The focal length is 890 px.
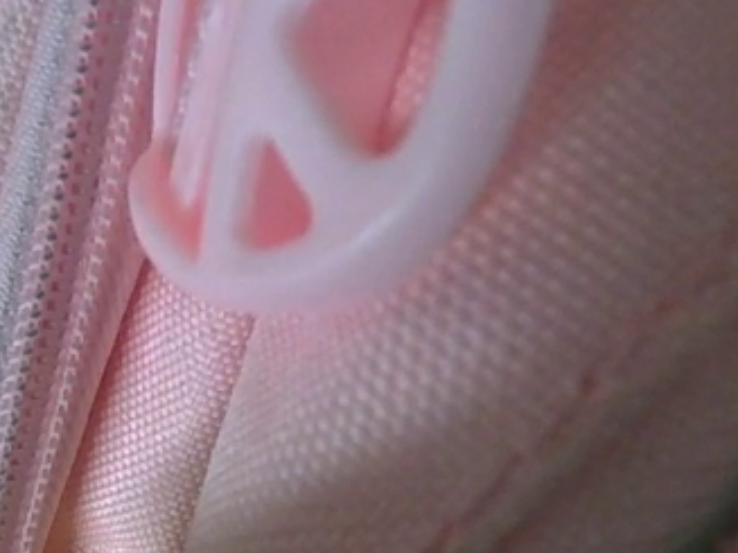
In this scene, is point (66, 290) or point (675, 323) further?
point (66, 290)

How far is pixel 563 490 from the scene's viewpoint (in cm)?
6.2

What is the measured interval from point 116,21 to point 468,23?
0.149 ft

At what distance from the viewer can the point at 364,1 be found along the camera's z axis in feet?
0.22

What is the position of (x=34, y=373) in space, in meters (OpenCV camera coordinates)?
(-0.038, 0.011, 0.098)

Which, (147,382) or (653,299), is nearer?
(653,299)

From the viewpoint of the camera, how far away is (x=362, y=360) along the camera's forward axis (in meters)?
0.07

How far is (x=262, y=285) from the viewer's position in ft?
0.23

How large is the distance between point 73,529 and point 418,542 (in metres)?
0.06

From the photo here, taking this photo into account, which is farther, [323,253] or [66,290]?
[66,290]

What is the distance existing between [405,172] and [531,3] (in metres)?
0.01

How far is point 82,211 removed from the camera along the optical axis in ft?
0.32

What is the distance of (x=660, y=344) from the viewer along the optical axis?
0.199ft

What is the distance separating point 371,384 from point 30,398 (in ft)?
0.17

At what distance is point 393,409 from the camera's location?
6.6cm

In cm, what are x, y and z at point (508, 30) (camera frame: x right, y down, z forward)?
(0.9, -1.7, 6.2)

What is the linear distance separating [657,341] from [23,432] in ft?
0.23

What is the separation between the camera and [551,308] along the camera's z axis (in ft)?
0.20

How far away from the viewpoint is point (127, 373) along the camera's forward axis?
0.322 feet

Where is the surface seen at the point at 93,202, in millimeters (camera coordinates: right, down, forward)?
(-31, -8, 96)
